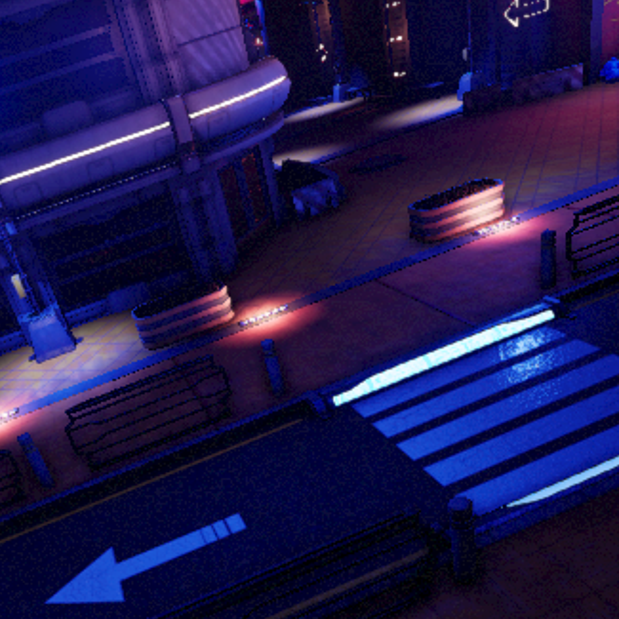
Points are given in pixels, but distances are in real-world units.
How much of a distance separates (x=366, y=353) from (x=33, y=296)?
27.7ft

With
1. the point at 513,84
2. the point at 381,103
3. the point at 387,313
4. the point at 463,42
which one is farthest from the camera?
the point at 381,103

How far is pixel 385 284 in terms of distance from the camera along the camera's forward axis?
14.5 metres

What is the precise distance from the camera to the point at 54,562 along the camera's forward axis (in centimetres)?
797

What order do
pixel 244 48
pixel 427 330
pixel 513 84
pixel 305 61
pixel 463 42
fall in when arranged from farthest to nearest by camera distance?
pixel 305 61, pixel 463 42, pixel 513 84, pixel 244 48, pixel 427 330

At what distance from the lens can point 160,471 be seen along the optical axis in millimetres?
9653

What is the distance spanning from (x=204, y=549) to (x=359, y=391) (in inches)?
159

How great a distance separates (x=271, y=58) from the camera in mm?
19851

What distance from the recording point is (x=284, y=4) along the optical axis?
50.7m

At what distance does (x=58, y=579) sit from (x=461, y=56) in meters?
33.2

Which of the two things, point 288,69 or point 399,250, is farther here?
point 288,69

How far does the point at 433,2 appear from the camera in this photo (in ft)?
116

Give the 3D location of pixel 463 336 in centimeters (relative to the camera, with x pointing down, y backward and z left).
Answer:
(58, -1157, -262)

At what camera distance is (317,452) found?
9439mm

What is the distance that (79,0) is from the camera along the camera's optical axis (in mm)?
14742

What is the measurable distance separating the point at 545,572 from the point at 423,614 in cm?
135

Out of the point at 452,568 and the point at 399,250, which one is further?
the point at 399,250

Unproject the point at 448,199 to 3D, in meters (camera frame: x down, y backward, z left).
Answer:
(-2.50, -16.41, -3.18)

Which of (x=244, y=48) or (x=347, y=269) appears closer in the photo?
(x=347, y=269)

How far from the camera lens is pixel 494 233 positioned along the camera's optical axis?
15.9 m

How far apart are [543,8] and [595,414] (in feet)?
81.1

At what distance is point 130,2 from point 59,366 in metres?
8.53

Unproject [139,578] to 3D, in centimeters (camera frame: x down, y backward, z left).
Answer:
(361, -747, 226)
